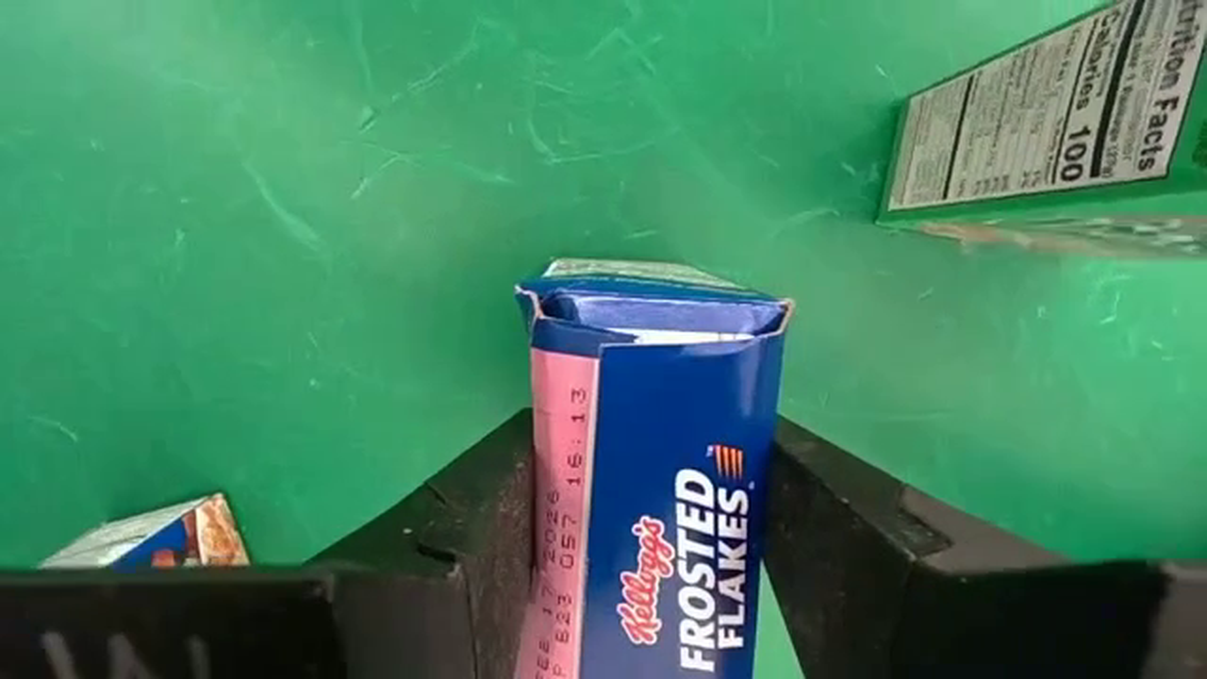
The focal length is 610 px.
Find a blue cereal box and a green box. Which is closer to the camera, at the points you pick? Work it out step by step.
Blue cereal box: pixel (655, 355), depth: about 8.2 cm
Green box: pixel (1053, 138), depth: about 12.7 cm
Comparison: 8.2 < 12.7
Answer: blue cereal box
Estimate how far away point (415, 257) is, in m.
0.20
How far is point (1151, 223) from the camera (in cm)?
12.3
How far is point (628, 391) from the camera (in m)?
0.08
